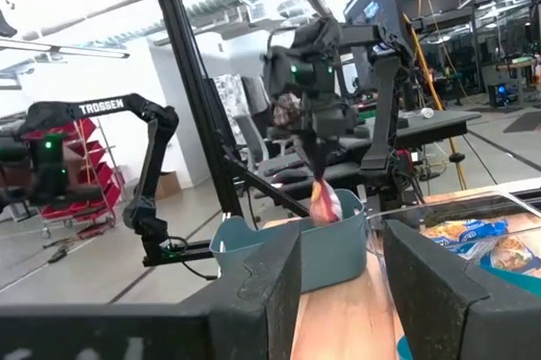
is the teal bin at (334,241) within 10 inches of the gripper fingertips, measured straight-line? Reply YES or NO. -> NO
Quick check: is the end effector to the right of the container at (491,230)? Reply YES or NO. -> NO
